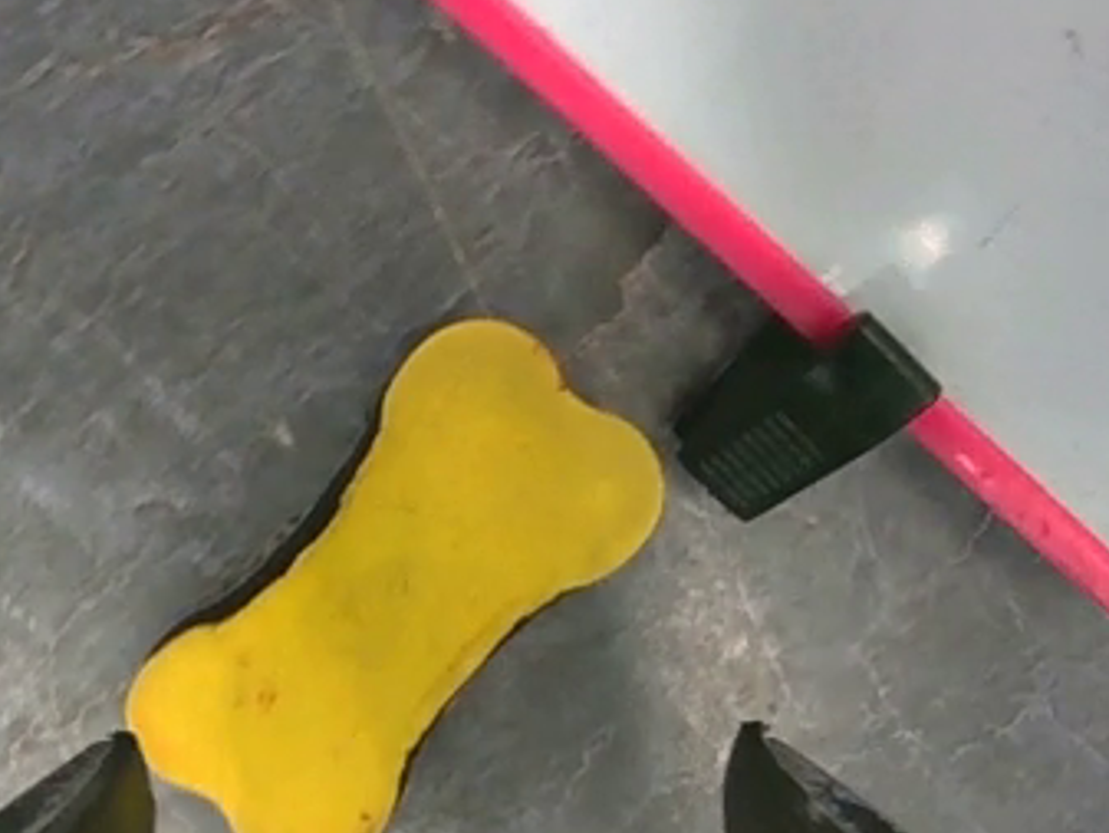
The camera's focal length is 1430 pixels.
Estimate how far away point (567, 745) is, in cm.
19.9
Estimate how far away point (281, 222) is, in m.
0.19
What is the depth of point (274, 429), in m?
0.19
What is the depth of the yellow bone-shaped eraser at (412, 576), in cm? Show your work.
True span ≈ 6.8 cm
Endpoints: (212, 800), (574, 395)
Apparent span = √((574 - 212)² + (800 - 395)²) = 543 px
Distance from the camera = focal length × true span / apparent span = 1430 × 6.8 / 543 = 17.9 cm
